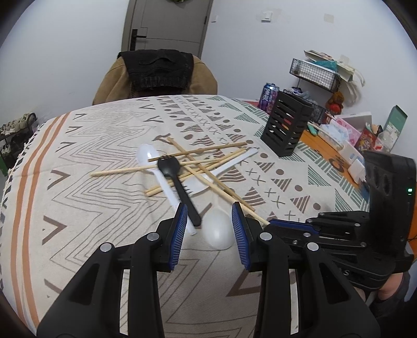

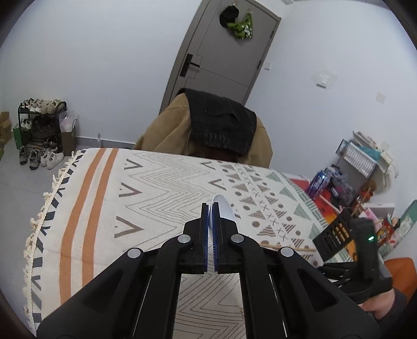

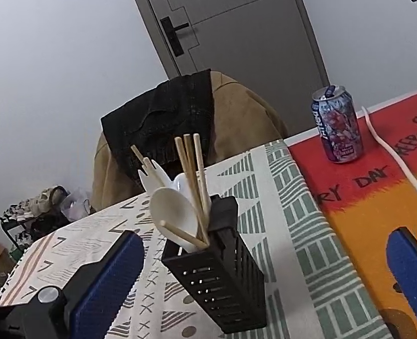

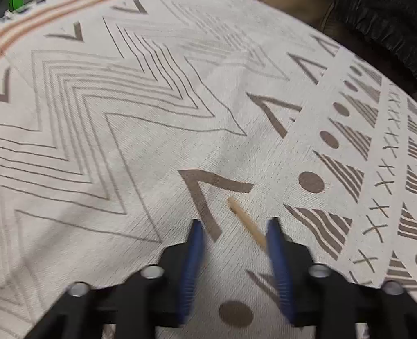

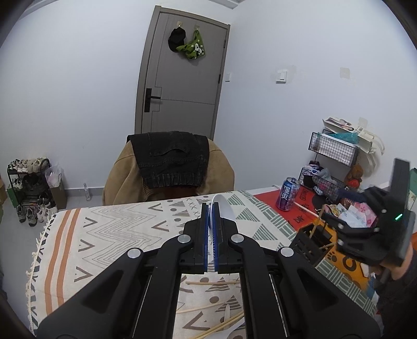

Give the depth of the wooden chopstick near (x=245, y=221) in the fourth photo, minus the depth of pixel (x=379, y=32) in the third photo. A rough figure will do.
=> -76 cm
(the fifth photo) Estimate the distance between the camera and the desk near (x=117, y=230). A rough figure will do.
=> about 33 cm
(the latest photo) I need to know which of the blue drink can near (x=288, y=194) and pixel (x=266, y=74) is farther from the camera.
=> pixel (x=266, y=74)
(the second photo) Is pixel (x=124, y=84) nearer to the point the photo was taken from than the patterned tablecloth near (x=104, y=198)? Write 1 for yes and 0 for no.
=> 0
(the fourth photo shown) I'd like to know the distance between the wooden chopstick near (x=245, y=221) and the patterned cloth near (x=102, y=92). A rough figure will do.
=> about 13 cm
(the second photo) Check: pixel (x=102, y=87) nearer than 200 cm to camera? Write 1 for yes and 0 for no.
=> 1
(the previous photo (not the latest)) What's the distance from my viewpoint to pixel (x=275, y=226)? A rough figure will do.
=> about 11 cm
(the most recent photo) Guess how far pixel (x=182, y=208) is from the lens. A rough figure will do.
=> about 46 cm
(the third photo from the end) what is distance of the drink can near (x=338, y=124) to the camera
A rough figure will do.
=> about 42 cm
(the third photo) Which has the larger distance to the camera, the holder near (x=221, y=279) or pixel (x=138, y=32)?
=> pixel (x=138, y=32)
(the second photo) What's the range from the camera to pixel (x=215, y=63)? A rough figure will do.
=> about 135 cm
